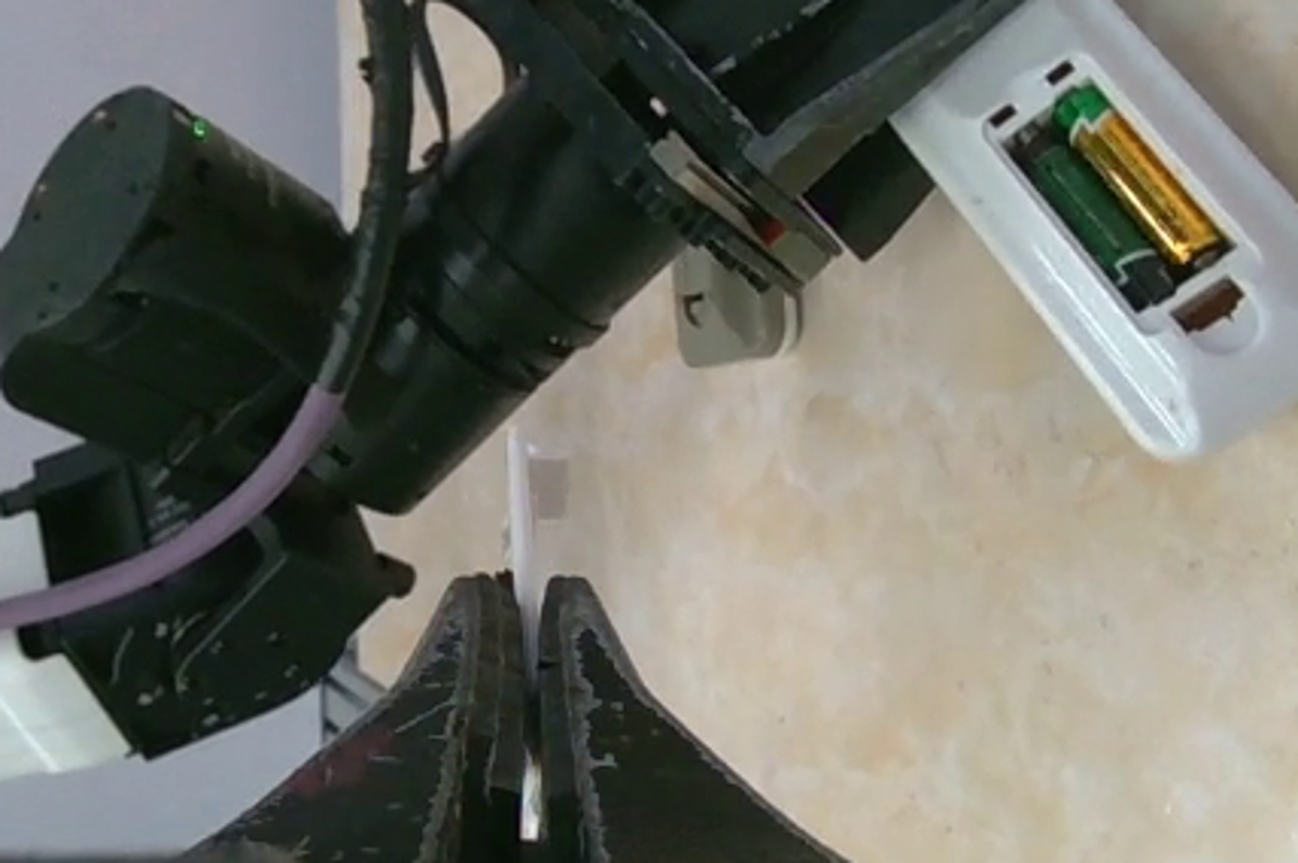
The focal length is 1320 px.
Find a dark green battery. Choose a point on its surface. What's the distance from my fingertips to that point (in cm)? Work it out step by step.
Where the fingertips would meet: pixel (530, 601), depth ~ 14.9 cm
Dark green battery: pixel (1062, 174), depth ~ 25.9 cm
Forward = object depth - fingertip depth = 25.9 - 14.9 = 11.0 cm
Right of the fingertips ~ 10.2 cm
Down from the fingertips ~ -6.9 cm
Distance = sqrt(forward**2 + right**2 + down**2) = sqrt(11.0**2 + 10.2**2 + (-6.9)**2) = 16.5 cm
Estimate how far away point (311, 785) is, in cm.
8.7
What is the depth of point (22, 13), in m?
0.727
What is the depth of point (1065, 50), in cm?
26.2
